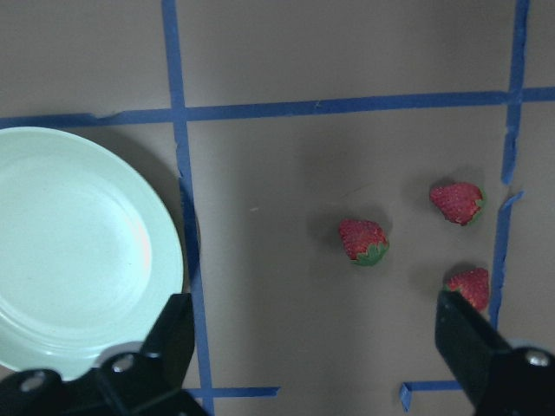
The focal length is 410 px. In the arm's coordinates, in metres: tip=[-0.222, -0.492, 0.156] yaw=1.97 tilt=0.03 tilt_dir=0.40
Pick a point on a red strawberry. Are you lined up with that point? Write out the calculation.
Red strawberry: pixel (365, 242)
Where the gripper would land: (304, 210)
Offset right in the image ≈ 0.042 m
Offset up in the image ≈ -0.017 m
Image right, in the arm's axes = (cos(yaw), sin(yaw)) = (cos(1.97), sin(1.97)) = (-0.389, 0.921)
Image up, in the arm's axes = (-sin(yaw), cos(yaw)) = (-0.921, -0.389)
Move = offset right × image right + offset up × image up = 0.042 × (-0.389, 0.921) + (-0.017) × (-0.921, -0.389) = (-0.001, 0.045) m
New position = tip + move = (-0.222, -0.492) + (-0.001, 0.045) = (-0.223, -0.447) m
Distance to move = √((-0.001)² + 0.045²) = 0.045 m
Lined up (within 0.02 m)? 0.045 ≥ 0.02, so no
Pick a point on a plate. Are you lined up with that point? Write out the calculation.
Plate: pixel (91, 257)
Where the gripper would land: (304, 210)
Offset right in the image ≈ -0.164 m
Offset up in the image ≈ -0.033 m
Image right, in the arm's axes = (cos(yaw), sin(yaw)) = (cos(1.97), sin(1.97)) = (-0.389, 0.921)
Image up, in the arm's axes = (-sin(yaw), cos(yaw)) = (-0.921, -0.389)
Move = offset right × image right + offset up × image up = -0.164 × (-0.389, 0.921) + (-0.033) × (-0.921, -0.389) = (0.094, -0.138) m
New position = tip + move = (-0.222, -0.492) + (0.094, -0.138) = (-0.128, -0.630) m
Distance to move = √(0.094² + (-0.138)²) = 0.167 m
Lined up (within 0.02 m)? 0.167 ≥ 0.02, so no
